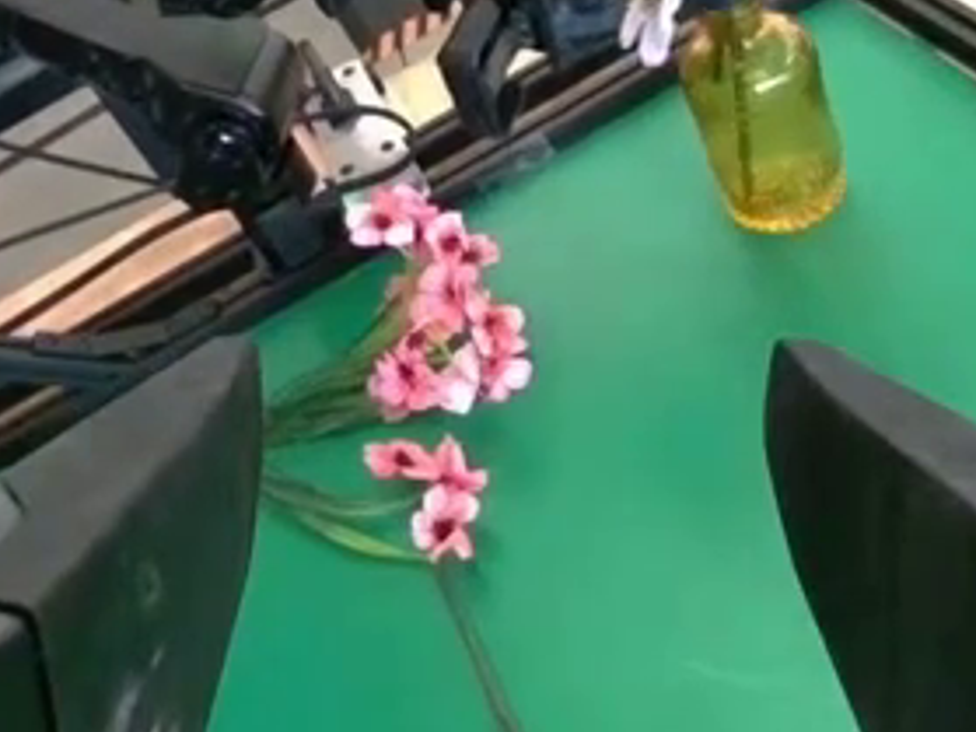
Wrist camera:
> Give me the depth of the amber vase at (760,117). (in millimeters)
It's roughly 535 mm from the lens.
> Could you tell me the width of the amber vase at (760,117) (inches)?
2.5 in wide.
